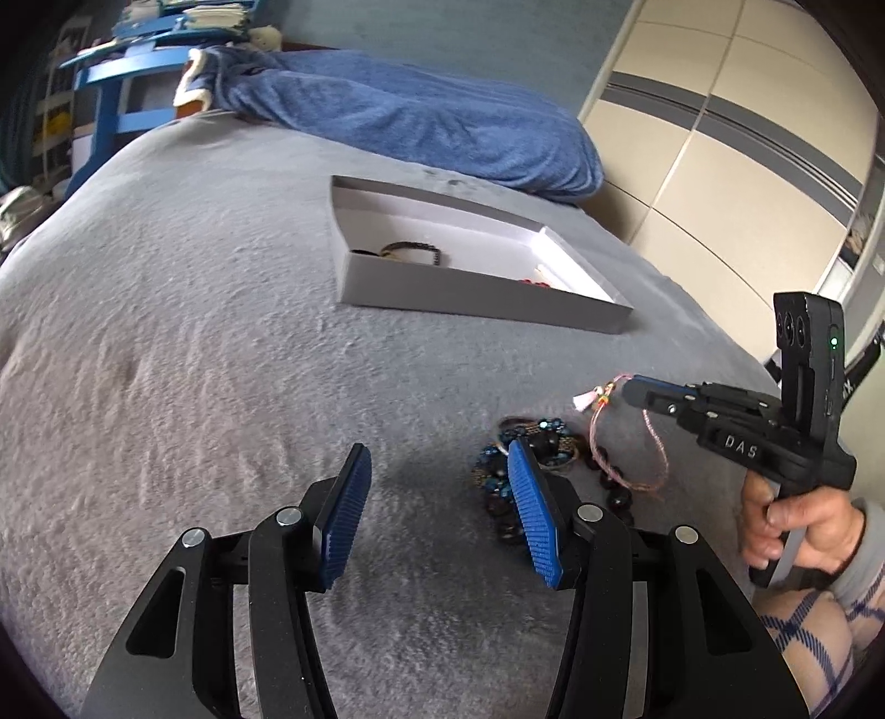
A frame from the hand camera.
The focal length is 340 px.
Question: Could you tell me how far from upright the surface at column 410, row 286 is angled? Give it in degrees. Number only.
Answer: 3

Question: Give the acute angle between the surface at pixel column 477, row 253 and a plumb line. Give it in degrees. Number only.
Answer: 88

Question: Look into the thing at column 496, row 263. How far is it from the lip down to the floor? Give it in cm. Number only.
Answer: 3.4

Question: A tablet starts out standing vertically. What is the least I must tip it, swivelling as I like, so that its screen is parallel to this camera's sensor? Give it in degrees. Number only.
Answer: 38

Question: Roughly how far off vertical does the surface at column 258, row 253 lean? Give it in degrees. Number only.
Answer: 90

